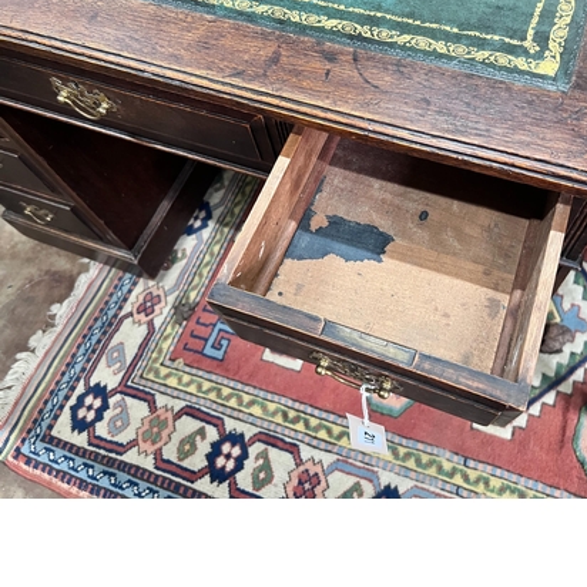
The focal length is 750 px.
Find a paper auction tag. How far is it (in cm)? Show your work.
Pixel: (366, 429)
Endpoints: (361, 386), (372, 452)
Apparent size = √((372 − 361)² + (452 − 386)²) = 67 px
Actual size ≈ 6.7 cm
Distance = focal length × actual size / apparent size = 750 × 6.7 / 67 = 75.0 cm
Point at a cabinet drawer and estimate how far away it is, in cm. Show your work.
Pixel: (399, 275)
Endpoints: (242, 230), (544, 315)
Apparent size = √((544 − 242)² + (315 − 230)²) = 314 px
Actual size ≈ 31.0 cm
Distance = focal length × actual size / apparent size = 750 × 31.0 / 314 = 74.0 cm
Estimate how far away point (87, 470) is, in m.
0.970
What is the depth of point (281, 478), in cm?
96.1
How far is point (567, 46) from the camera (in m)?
0.610
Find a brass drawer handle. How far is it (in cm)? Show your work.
Pixel: (354, 375)
Endpoints: (309, 358), (399, 391)
Apparent size = √((399 − 309)² + (391 − 358)²) = 96 px
Actual size ≈ 8.7 cm
Distance = focal length × actual size / apparent size = 750 × 8.7 / 96 = 68.0 cm
